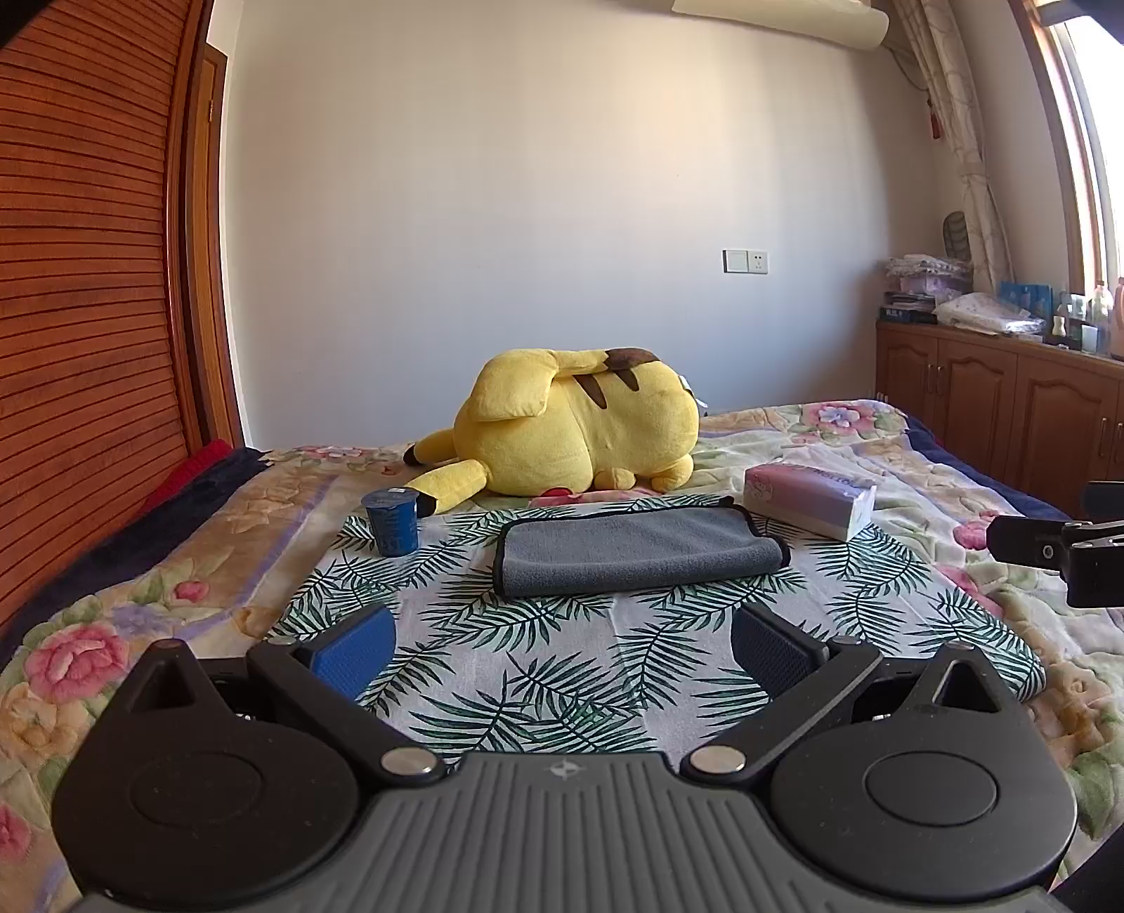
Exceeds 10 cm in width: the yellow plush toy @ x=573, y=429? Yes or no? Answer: yes
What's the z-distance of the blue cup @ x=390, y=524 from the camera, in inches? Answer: Around 22.3 in.
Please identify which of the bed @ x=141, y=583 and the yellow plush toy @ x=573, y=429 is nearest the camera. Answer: It's the bed.
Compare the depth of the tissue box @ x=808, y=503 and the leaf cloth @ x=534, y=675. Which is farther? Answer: Probably the tissue box.
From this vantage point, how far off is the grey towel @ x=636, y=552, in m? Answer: About 0.545 m from the camera.
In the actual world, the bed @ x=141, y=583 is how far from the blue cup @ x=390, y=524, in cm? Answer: About 32.4 cm, straight-line.
